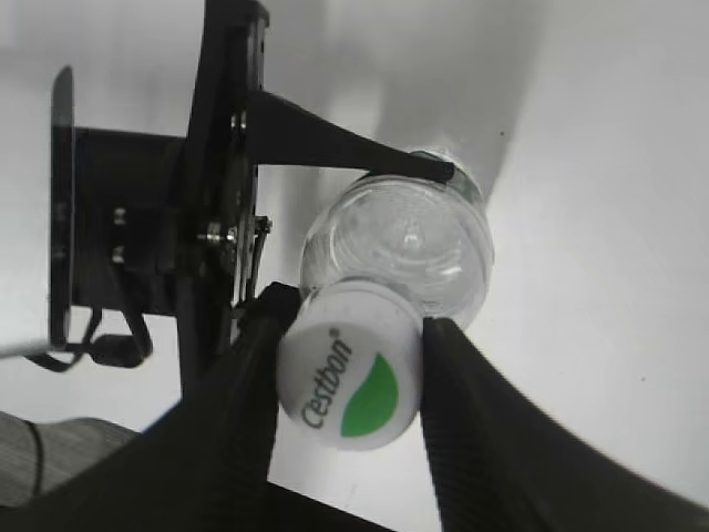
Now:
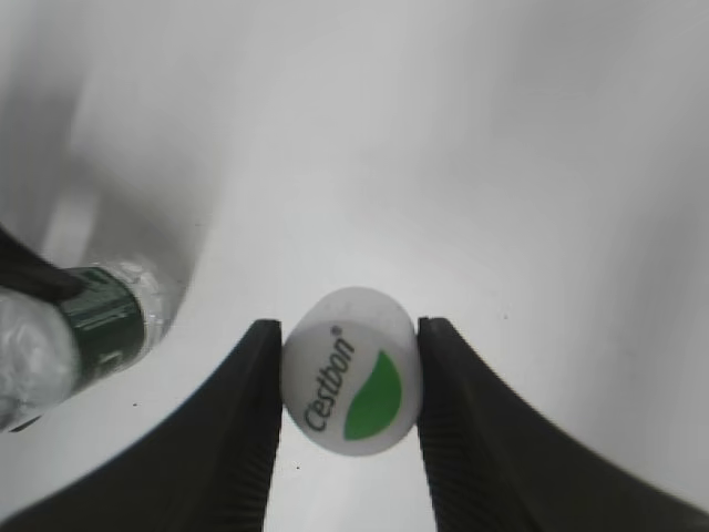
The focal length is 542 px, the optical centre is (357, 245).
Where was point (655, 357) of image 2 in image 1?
out of view
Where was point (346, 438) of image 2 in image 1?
moved
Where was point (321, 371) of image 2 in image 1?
moved
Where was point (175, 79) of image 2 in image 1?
out of view
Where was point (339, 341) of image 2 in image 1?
moved
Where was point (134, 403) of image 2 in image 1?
hidden
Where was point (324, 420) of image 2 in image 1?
moved
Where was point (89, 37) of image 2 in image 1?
out of view
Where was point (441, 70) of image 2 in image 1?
out of view
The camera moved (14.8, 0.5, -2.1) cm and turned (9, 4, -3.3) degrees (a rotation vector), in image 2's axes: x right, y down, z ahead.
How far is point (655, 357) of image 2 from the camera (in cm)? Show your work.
Match in image 1: out of view, so can't triangulate
Estimated depth ≈ 25.5 cm
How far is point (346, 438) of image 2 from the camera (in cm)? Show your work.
Match in image 1: it moved, so can't triangulate
Estimated depth ≈ 11.3 cm
